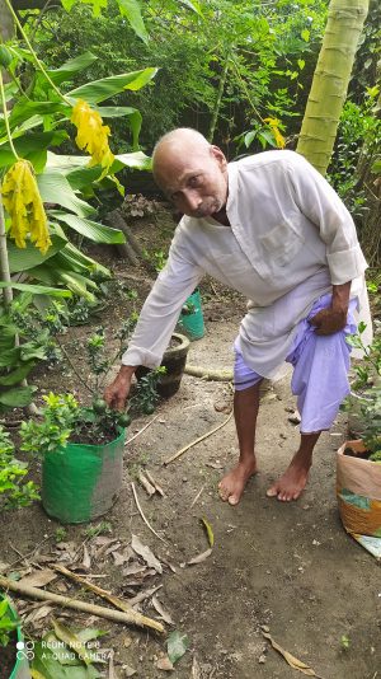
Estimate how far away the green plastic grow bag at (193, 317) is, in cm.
409.8
